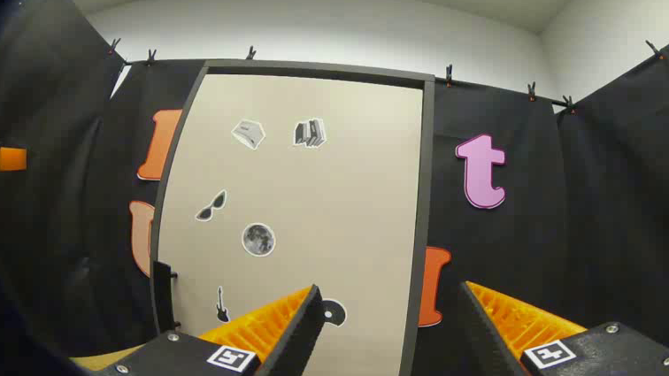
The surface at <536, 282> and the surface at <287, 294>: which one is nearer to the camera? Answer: The surface at <287, 294>
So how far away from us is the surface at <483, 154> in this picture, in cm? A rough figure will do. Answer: Around 90 cm
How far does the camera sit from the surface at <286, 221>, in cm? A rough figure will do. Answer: Around 36 cm
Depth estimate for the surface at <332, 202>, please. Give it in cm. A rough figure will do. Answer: Around 36 cm
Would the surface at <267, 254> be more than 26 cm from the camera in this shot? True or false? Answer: True
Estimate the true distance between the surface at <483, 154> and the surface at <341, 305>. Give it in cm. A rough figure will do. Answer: Around 83 cm
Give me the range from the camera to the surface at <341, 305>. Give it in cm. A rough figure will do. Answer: Around 34 cm
